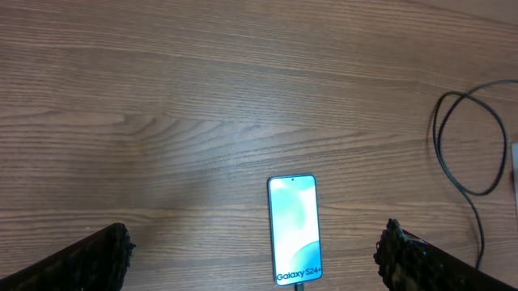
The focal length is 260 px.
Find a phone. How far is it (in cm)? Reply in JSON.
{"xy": [292, 189], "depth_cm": 39.5}
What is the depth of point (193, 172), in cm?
36.6
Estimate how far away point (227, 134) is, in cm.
38.3
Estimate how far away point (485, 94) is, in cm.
53.3
